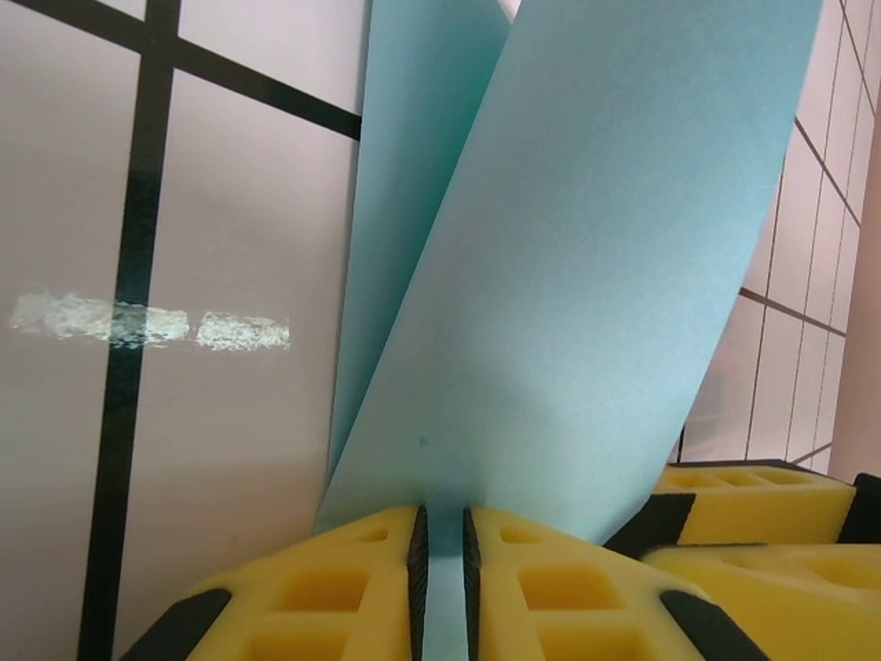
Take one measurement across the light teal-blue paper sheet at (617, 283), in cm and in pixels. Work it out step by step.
Real size ≈ 6.1 cm
Endpoints: (438, 212), (723, 325)
Size in pixels = √((723 - 438)² + (325 - 212)²) = 307 px
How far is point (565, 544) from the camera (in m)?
0.075
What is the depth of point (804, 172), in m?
0.322
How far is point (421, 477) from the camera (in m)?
0.098
